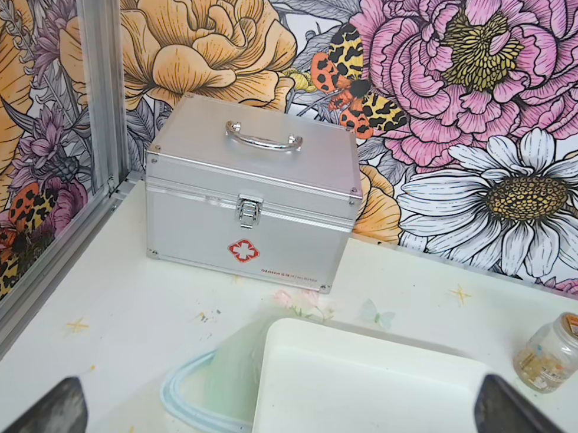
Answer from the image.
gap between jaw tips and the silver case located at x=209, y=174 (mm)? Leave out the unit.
373
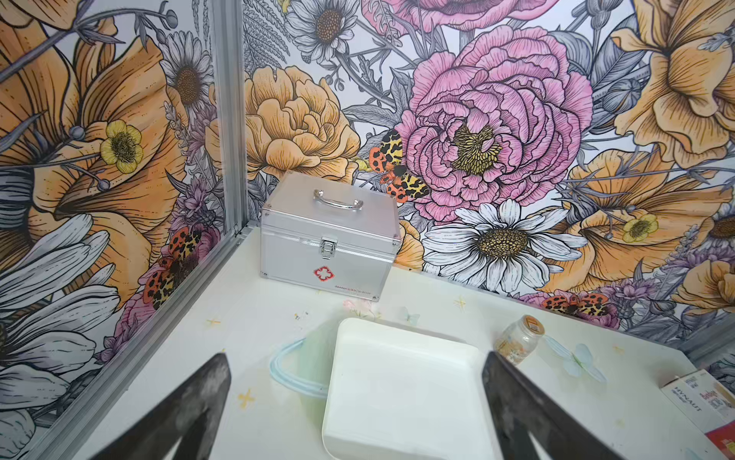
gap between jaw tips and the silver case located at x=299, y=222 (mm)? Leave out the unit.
377
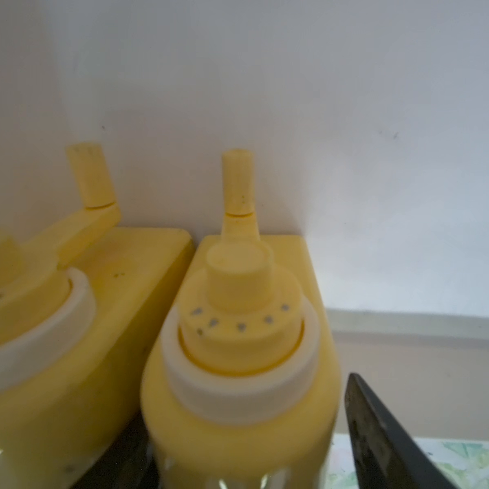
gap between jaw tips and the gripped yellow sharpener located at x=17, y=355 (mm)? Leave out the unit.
70
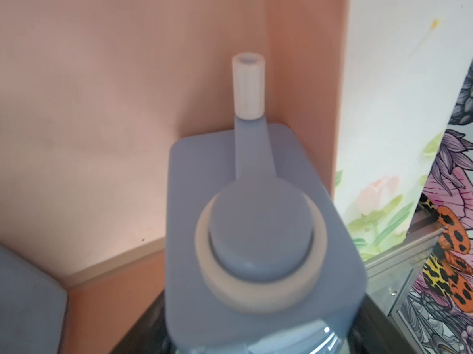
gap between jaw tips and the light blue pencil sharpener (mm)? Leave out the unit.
40
